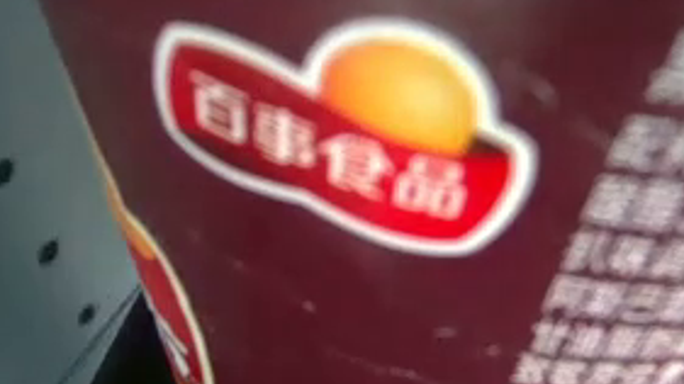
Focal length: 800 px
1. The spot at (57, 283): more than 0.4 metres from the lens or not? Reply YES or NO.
NO
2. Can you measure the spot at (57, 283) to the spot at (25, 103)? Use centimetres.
Approximately 4 centimetres
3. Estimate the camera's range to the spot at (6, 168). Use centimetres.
Approximately 14 centimetres
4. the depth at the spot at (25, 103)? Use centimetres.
Approximately 14 centimetres
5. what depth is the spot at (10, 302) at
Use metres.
Approximately 0.15 metres
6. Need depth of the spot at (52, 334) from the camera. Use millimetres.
Approximately 167 millimetres
